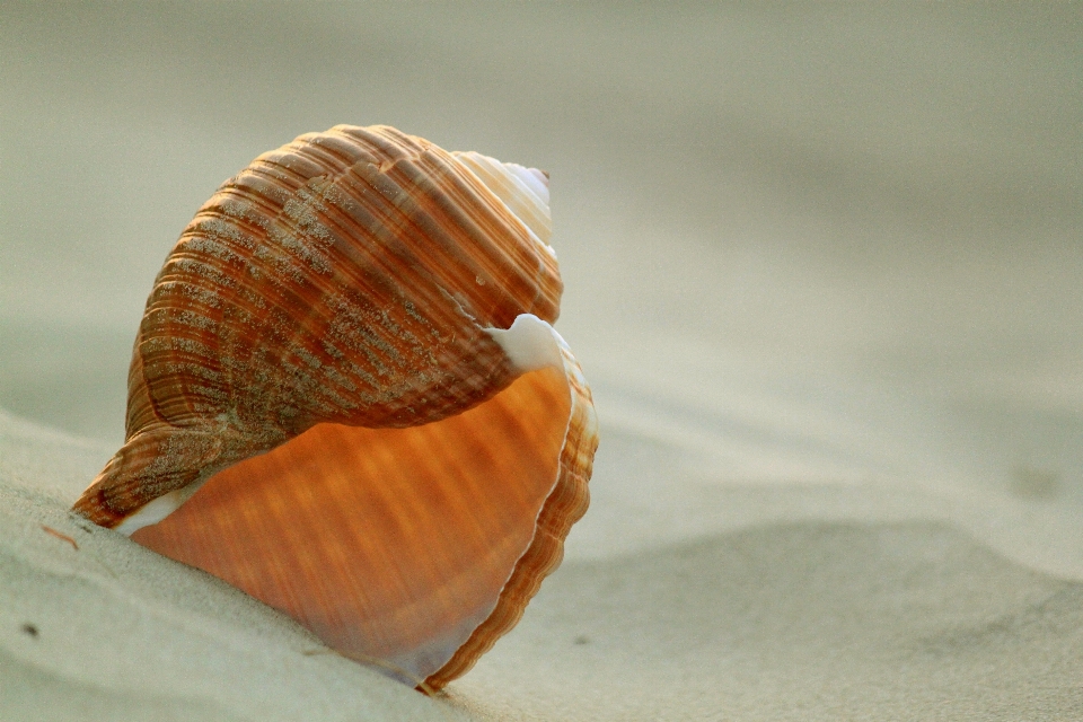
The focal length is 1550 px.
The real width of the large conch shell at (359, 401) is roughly 7.4 centimetres.
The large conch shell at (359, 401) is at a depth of 24.8 centimetres.
